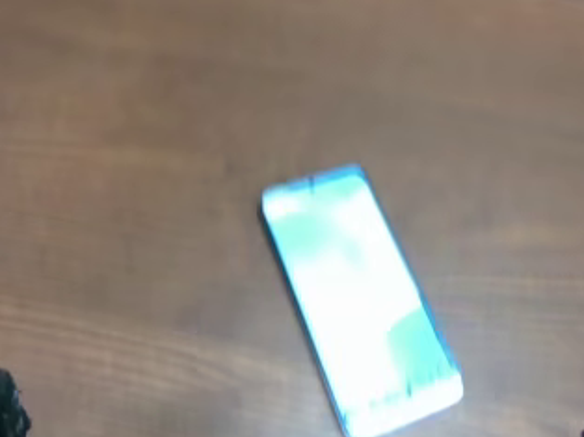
the phone size along longest axis: 16 cm
the phone real width: 7 cm
the phone observed depth: 35 cm
